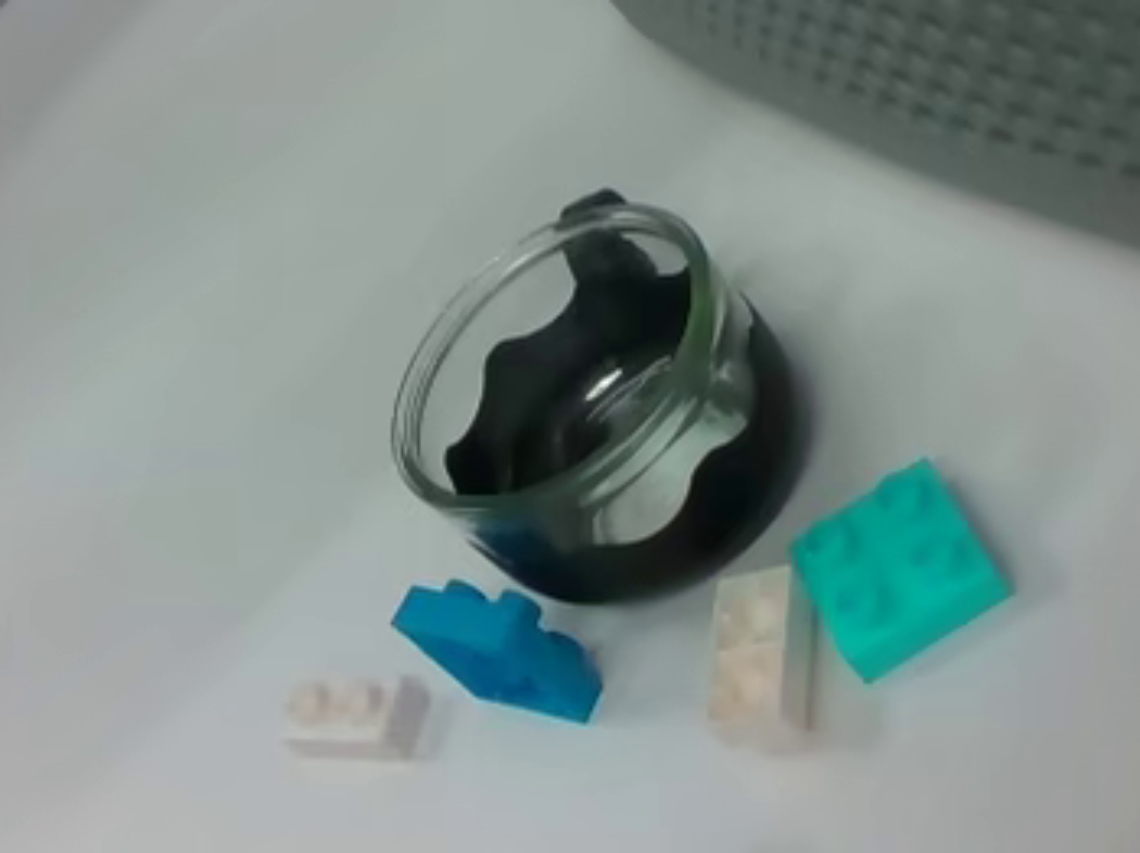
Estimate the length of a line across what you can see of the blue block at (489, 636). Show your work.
True size ≈ 4.1 cm
Opposite edges: (432, 587), (587, 722)
Size in pixels = sqrt((587 - 432)^2 + (722 - 587)^2) = 206 px
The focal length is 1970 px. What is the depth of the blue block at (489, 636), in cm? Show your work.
Distance from the camera = focal length * true size / size in pixels = 1970 * 4.1 / 206 = 39.2 cm
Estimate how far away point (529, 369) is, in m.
0.423
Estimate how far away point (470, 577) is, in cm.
44.1
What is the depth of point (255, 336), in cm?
55.1
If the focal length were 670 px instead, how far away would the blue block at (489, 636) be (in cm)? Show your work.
Distance from the camera = focal length * true size / size in pixels = 670 * 4.1 / 206 = 13.3 cm
